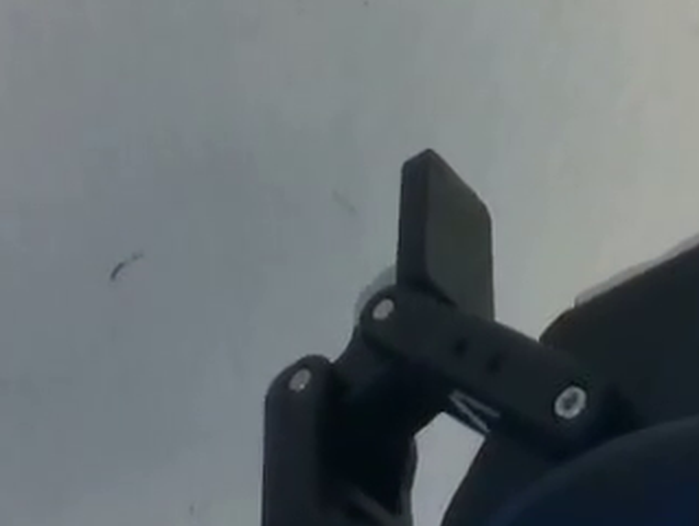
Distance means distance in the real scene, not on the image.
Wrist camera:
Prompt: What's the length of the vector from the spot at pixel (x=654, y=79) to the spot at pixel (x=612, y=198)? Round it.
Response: 0.05 meters.

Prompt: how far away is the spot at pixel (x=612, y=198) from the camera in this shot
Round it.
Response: 0.44 meters.

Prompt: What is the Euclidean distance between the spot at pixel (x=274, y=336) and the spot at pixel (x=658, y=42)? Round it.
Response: 0.17 meters.

